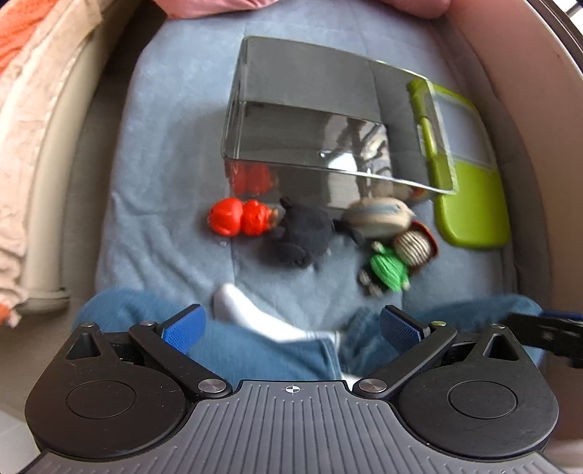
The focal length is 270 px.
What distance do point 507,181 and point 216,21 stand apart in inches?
29.40

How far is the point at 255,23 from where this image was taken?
1.498ft

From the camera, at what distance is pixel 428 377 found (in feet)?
0.20

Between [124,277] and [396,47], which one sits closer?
[124,277]

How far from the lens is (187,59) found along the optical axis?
1.342 feet

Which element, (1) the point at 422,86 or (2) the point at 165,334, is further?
(1) the point at 422,86

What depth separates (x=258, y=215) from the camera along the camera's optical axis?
0.35m

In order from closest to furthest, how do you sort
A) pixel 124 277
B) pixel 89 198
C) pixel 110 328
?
pixel 110 328 → pixel 124 277 → pixel 89 198

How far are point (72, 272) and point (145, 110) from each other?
54.4 cm

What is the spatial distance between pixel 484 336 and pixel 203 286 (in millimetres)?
336

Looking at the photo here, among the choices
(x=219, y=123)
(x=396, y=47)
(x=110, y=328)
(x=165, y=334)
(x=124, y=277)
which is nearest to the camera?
(x=165, y=334)

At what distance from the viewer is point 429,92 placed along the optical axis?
33.3 centimetres

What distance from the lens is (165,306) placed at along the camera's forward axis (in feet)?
0.74

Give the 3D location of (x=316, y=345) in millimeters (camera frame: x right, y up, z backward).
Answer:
(34, -133, -333)

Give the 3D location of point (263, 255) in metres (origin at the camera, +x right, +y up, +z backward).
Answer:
(-0.037, -0.018, -0.382)

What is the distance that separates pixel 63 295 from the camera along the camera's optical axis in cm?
55.7

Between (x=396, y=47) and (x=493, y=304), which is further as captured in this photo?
(x=396, y=47)

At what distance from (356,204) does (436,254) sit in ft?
0.52

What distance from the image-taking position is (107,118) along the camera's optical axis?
0.66 metres

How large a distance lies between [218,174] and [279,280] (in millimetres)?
179

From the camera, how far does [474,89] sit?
19.54 inches

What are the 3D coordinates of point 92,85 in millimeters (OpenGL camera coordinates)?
(-642, 510, -601)

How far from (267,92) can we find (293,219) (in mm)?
240
